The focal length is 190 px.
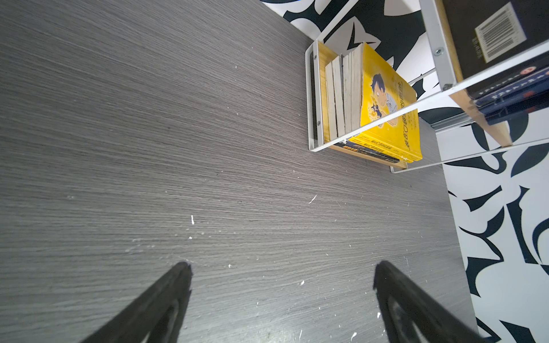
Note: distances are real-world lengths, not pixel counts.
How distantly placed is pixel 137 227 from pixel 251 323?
0.16m

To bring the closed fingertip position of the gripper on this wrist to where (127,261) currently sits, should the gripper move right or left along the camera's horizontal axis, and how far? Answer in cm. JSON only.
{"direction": "left", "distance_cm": 14.3}

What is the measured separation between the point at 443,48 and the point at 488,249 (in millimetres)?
798

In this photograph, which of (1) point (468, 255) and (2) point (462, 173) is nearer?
(1) point (468, 255)

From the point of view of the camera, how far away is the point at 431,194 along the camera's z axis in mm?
615

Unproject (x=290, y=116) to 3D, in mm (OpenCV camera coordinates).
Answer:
(16, -79, 339)

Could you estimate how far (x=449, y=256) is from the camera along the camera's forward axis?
0.58 m

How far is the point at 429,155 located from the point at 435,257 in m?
0.33

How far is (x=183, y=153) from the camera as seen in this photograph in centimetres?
22.7

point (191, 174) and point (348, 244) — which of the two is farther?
point (348, 244)

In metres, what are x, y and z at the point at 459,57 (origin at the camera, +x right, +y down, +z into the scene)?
(0.192, -0.107, 0.207)

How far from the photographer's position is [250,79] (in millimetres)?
307

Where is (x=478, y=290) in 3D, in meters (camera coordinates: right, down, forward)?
(0.663, 0.401, 0.647)

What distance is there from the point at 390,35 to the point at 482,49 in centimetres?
34.0

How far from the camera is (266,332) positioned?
0.771 ft

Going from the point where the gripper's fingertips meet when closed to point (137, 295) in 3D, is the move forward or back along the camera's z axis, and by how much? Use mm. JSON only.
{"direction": "forward", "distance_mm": 83}

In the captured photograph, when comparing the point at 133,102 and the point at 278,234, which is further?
the point at 278,234

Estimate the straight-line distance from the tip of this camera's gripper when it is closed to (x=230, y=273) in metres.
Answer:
0.16

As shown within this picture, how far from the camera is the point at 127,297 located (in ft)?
0.57

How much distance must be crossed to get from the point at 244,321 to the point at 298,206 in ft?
0.50

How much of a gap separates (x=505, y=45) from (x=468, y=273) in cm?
81.8

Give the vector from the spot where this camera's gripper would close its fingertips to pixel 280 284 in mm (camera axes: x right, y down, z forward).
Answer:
(0, 102, 166)

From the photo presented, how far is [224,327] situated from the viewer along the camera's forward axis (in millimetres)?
212

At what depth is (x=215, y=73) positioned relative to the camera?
27.4cm

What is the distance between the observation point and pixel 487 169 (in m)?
0.68

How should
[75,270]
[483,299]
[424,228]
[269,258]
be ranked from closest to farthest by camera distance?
[75,270] < [269,258] < [424,228] < [483,299]

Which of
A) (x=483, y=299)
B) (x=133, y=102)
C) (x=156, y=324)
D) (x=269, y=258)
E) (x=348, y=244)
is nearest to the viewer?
(x=156, y=324)
